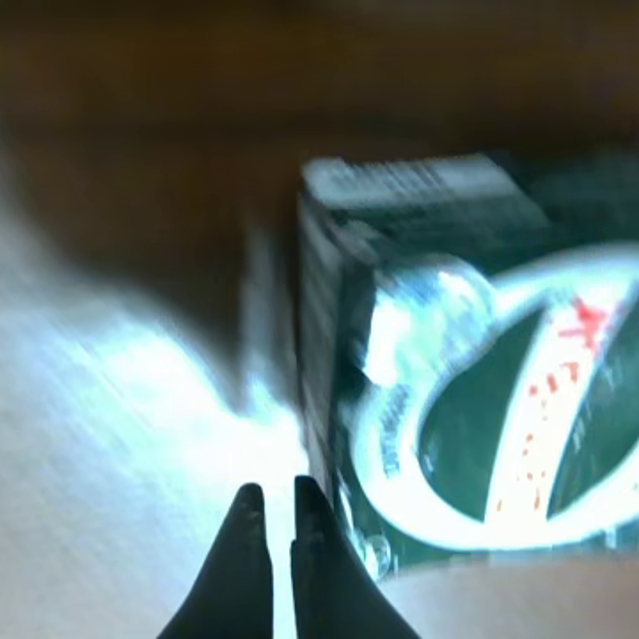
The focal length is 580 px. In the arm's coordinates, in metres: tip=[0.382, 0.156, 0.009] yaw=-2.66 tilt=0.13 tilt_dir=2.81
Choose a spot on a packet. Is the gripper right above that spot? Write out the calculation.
Packet: at (554, 307)
Going straight down, the gripper lands at: (254, 452)
Error right in the picture ~ 0.035 m
Error up in the picture ~ 0.044 m
Picture right, in the arm's axes = (cos(yaw), sin(yaw)) = (cos(-2.66), sin(-2.66)) = (-0.886, -0.463)
Picture up, in the arm's axes = (-sin(yaw), cos(yaw)) = (0.463, -0.886)
Move = error right * picture right + error up * picture up = 0.035 * (-0.886, -0.463) + 0.044 * (0.463, -0.886) = (-0.011, -0.055) m
New position = tip + move = (0.382, 0.156) + (-0.011, -0.055) = (0.371, 0.101) m
Length of the move = sqrt((-0.011)**2 + (-0.055)**2) = 0.056 m
Lined up (within 0.02 m)? 0.056 >= 0.02, so no
